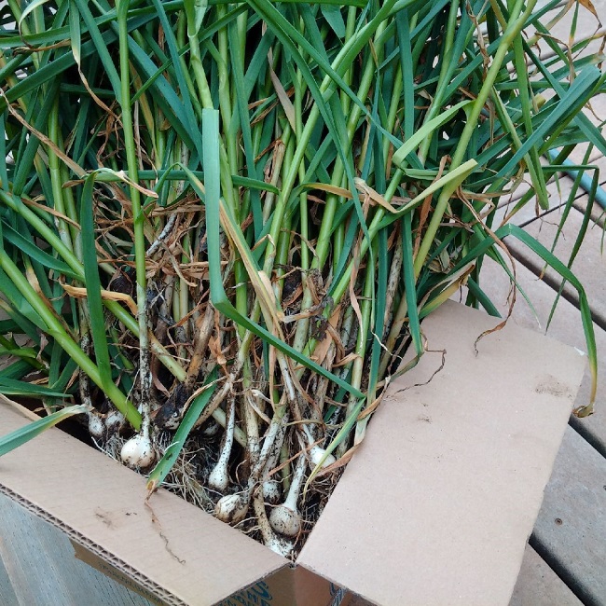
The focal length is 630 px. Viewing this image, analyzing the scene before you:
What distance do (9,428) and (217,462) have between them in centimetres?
22

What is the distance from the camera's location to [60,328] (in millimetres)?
718

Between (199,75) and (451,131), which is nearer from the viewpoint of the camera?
(199,75)

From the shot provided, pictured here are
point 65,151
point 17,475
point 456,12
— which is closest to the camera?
point 17,475

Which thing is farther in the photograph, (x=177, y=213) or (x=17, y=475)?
(x=177, y=213)

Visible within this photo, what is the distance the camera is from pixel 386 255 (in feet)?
2.25

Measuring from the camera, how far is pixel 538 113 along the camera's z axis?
2.22ft

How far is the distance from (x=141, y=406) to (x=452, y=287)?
0.38 m

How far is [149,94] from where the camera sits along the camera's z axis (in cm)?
75

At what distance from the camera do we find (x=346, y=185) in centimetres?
71

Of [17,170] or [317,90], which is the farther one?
[17,170]

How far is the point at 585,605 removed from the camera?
985mm

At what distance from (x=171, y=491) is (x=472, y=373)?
0.36 m

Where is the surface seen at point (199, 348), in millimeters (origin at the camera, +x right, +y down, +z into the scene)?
(-115, 50, 698)

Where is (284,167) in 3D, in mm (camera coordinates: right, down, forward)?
(-20, -149, 693)

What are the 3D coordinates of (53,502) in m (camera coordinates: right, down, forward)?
(-0.21, 0.17, 0.53)

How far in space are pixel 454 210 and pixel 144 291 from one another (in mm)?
376

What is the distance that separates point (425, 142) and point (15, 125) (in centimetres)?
53

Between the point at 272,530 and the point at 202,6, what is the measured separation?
1.79 feet

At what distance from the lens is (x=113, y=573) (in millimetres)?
709

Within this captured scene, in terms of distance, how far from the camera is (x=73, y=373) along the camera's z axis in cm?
76

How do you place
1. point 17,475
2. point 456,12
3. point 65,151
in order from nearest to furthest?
point 17,475 → point 456,12 → point 65,151

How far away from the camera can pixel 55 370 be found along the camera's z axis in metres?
0.76
